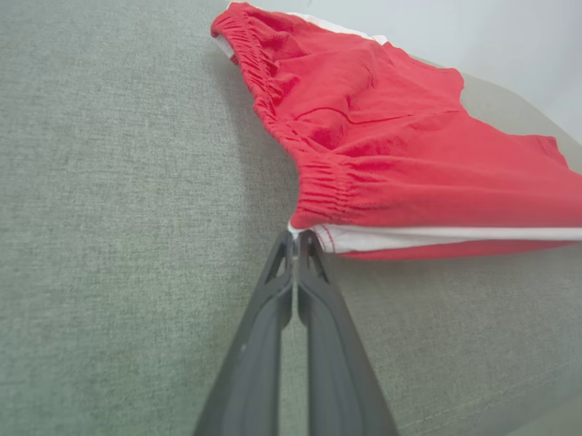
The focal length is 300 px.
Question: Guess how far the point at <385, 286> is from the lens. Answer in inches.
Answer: approx. 6.4 in

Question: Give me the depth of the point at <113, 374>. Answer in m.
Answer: approx. 0.103 m

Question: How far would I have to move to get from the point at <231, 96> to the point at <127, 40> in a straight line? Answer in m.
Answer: approx. 0.088 m

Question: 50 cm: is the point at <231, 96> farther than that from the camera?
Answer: no

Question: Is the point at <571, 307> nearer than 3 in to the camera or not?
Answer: no

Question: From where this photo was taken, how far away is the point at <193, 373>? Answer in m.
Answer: approx. 0.112 m

